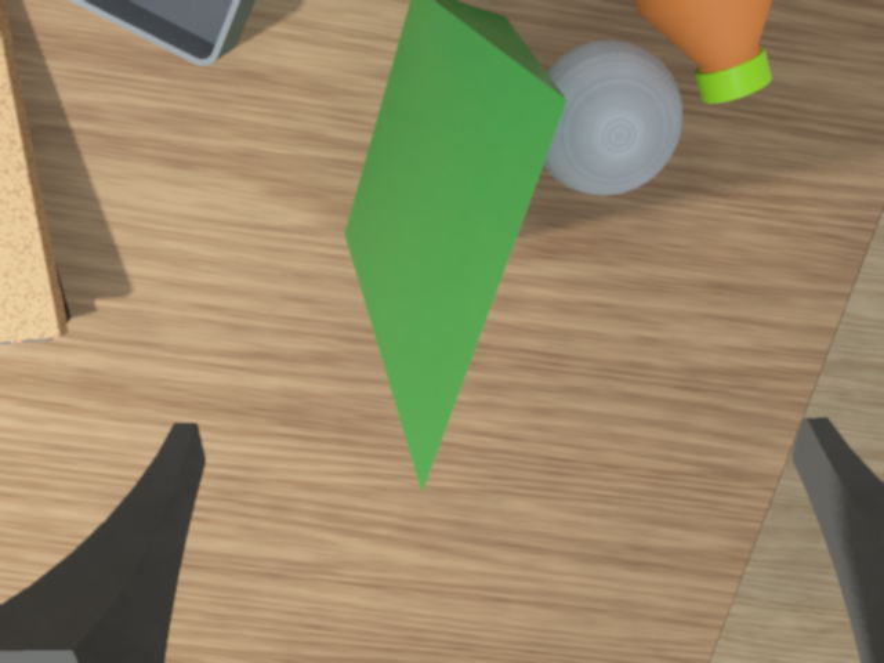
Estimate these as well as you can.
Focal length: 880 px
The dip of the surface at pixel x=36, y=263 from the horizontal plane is 11°.
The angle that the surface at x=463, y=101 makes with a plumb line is 12°.
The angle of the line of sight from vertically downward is 25°.
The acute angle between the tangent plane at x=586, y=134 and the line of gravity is 67°.
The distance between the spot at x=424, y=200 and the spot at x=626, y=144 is 9.6 centimetres.
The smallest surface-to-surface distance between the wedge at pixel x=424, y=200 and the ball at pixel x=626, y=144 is 1.9 centimetres.
